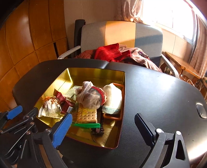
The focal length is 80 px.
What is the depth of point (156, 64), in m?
0.813
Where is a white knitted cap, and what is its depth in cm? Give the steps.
Pixel: (112, 100)
Opposite edges: (111, 114), (113, 83)
Size in pixels = √((113 − 111)² + (114 − 83)²) = 31 px
Real size ≈ 7.9 cm
Distance from the camera = focal length × real size ÷ size in pixels = 80 × 7.9 ÷ 31 = 20.4 cm
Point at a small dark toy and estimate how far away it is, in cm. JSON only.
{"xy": [98, 130], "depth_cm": 15.7}
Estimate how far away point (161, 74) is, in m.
0.403
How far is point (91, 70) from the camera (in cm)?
33.9
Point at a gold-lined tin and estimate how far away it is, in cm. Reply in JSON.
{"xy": [95, 72], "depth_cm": 34.0}
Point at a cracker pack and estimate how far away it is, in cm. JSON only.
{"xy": [86, 114], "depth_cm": 17.9}
